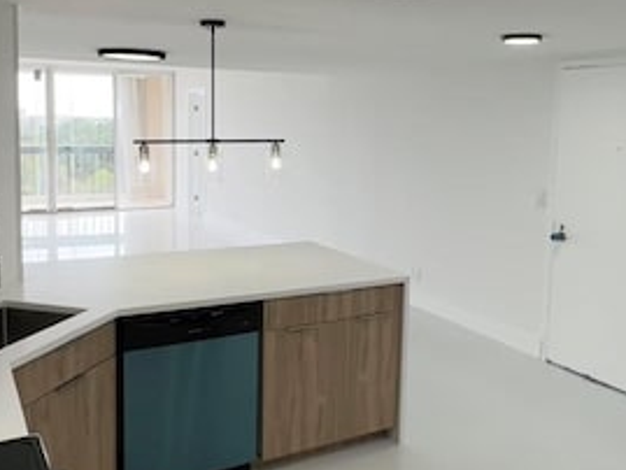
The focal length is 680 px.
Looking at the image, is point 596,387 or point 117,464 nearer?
point 117,464

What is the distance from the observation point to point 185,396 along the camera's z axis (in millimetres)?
2958

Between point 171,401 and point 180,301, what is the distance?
0.43 meters

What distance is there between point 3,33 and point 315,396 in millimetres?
2200

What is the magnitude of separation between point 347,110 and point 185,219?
182 inches

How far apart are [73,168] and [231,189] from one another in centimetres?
310

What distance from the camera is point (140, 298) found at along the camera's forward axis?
287 cm

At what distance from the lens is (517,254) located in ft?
16.7

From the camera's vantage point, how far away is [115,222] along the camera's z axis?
10.4 metres

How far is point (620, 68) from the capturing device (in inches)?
165

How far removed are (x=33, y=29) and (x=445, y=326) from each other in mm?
3821

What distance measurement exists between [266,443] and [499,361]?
7.47 ft

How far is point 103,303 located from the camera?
109 inches

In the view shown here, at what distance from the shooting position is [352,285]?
328 cm

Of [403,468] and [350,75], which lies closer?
[403,468]

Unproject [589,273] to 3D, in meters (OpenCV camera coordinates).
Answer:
(1.86, 0.25, 4.55)

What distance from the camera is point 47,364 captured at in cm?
232

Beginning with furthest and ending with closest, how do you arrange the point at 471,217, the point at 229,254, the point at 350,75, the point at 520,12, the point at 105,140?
the point at 105,140
the point at 350,75
the point at 471,217
the point at 229,254
the point at 520,12

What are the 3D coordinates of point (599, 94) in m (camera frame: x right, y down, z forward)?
(1.87, -0.93, 4.35)

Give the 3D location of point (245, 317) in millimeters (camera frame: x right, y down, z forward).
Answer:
(-298, 359, 3048)

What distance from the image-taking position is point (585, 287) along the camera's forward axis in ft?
15.0

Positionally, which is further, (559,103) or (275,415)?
(559,103)

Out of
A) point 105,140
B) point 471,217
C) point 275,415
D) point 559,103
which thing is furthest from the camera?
point 105,140
